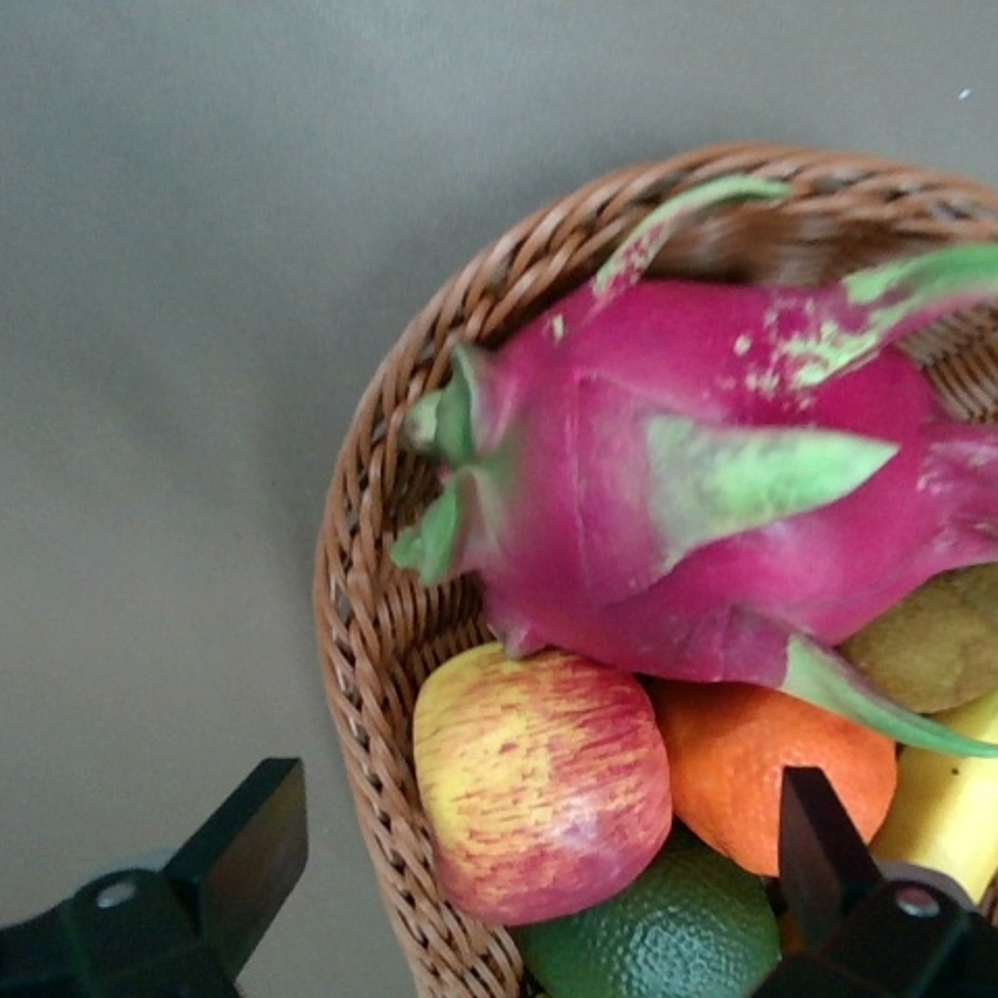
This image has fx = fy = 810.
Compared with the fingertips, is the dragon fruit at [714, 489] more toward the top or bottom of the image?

Top.

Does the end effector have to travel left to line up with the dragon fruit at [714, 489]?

No.

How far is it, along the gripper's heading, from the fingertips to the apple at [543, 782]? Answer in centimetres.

1.9cm.

